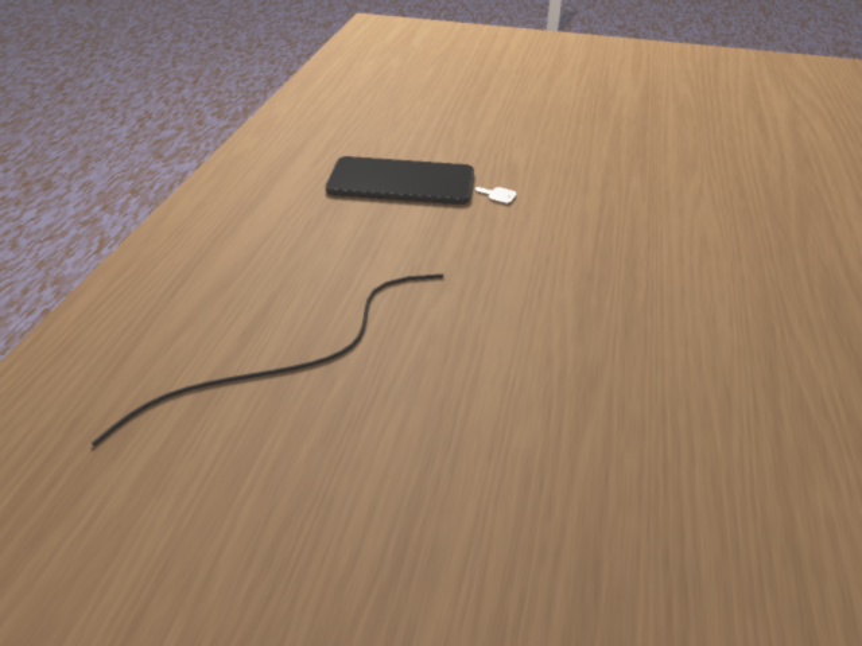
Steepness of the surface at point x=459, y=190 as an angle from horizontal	1°
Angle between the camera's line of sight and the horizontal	42°
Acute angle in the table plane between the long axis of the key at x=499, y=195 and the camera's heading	64°
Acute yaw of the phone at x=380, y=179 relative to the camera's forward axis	83°
